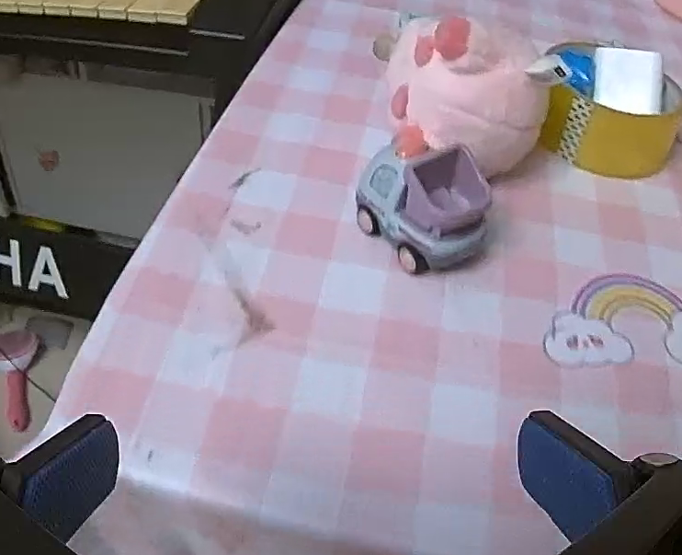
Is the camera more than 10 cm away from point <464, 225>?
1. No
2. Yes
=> 2. Yes
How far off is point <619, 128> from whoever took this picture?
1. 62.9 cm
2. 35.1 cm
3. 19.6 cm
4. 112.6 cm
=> 2. 35.1 cm
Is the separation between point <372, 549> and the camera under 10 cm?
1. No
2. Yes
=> 1. No
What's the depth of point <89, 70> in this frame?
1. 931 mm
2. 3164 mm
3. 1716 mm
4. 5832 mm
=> 1. 931 mm
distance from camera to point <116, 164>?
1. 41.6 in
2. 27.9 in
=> 1. 41.6 in
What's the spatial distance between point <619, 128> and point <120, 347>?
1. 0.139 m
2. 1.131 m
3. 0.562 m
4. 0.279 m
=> 4. 0.279 m
